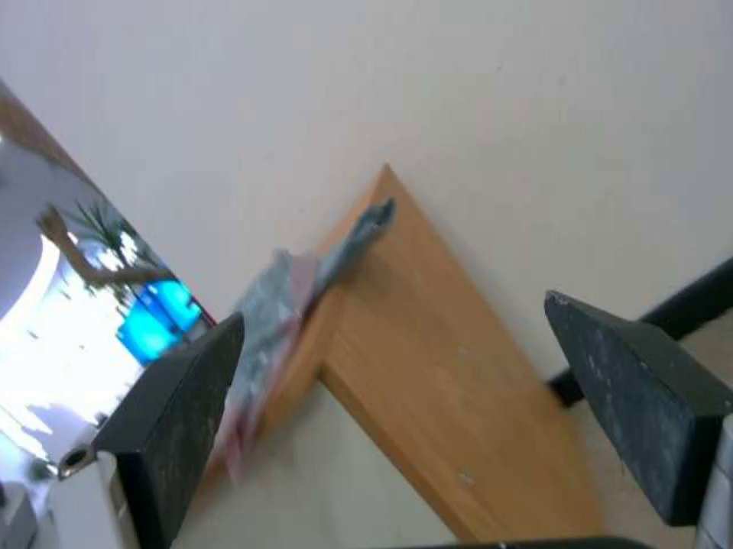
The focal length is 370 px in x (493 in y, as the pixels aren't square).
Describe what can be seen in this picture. Between two dark gripper fingers, a wooden piece of furniture with crumpled grey and pink material on its edge stands out against a pale wall, with a bright area and some green leaves at the left.
So how far away from us is point <596, 447> in this picture? 22.3 inches
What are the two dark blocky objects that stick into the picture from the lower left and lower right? The gripper's fingers
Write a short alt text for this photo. A tilted close-up of a wooden furniture corner with a crumpled grey and pink piece of material on its edge, against a pale wall.
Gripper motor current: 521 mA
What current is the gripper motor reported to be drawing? The gripper motor is drawing 521 mA.
the depth at point <508, 516>? 12.8 inches
what's the real distance point <569, 482> to the point at <274, 320> 16.5 inches
